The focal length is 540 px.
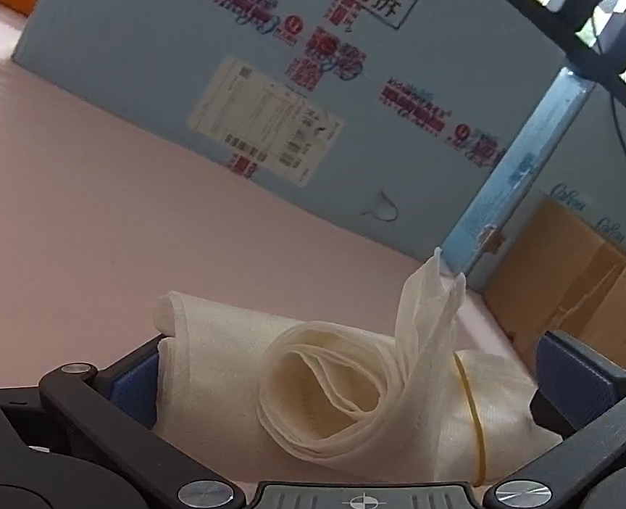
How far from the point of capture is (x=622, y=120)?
544mm

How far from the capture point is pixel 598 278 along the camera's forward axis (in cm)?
43.9

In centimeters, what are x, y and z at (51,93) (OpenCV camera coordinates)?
(-22.5, -13.0, 40.8)

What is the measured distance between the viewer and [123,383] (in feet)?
0.348

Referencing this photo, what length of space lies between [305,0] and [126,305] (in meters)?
0.319

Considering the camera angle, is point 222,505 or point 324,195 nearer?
point 222,505

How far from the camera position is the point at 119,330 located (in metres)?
0.237

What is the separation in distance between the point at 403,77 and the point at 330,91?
7.2cm

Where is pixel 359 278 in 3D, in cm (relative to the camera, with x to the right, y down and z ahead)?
(3.9, 2.0, 45.4)

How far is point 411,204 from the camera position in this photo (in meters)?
0.554

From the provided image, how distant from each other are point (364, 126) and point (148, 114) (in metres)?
0.203

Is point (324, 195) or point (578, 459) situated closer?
point (578, 459)

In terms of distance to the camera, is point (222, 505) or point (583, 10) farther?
point (583, 10)

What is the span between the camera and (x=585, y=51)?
51.7 cm

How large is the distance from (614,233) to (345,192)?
35.8cm

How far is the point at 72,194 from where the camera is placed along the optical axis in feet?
1.003

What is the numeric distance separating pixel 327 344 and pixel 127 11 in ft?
1.256

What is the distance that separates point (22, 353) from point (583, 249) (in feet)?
1.555

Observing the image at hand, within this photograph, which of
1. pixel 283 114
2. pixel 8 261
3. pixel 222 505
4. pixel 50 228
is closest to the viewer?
pixel 222 505

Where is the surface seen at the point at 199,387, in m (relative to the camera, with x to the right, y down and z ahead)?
(-0.029, 0.034, 0.132)

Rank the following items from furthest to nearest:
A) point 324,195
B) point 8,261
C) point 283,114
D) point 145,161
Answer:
point 324,195 → point 283,114 → point 145,161 → point 8,261

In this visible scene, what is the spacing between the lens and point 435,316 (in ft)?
0.519

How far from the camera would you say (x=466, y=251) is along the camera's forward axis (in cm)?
62.5
